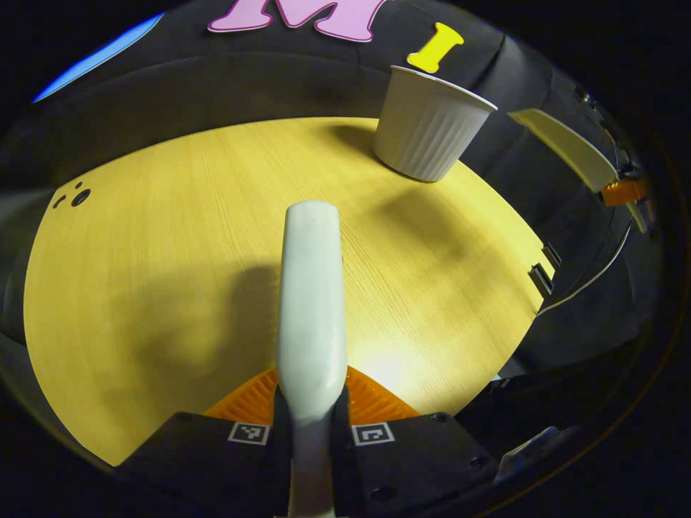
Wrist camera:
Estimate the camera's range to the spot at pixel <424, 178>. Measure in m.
Approx. 0.41 m
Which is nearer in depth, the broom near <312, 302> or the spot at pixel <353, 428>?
The spot at pixel <353, 428>
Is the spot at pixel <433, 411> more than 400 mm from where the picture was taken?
No
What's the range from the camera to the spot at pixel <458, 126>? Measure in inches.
Approx. 11 in
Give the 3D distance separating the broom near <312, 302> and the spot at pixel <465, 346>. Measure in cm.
Approx. 24 cm
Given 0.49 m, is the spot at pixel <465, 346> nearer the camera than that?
Yes
